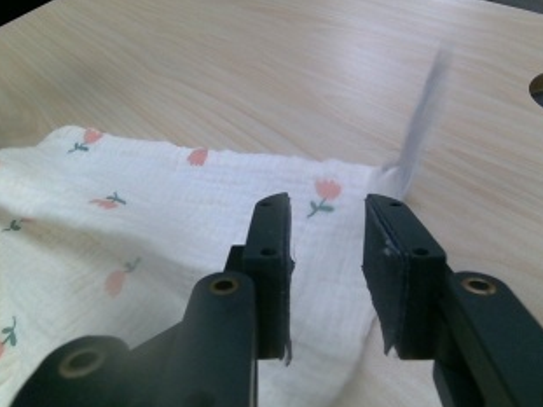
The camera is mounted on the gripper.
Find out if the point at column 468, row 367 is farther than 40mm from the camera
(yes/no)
Yes.
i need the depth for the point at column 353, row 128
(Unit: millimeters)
259mm.
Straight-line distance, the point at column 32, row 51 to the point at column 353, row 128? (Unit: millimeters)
367mm.
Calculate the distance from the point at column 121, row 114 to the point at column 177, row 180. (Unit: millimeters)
101mm.
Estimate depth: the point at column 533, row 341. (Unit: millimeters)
54mm.
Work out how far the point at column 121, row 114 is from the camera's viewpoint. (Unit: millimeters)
318mm.
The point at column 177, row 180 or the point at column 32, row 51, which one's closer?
The point at column 177, row 180.
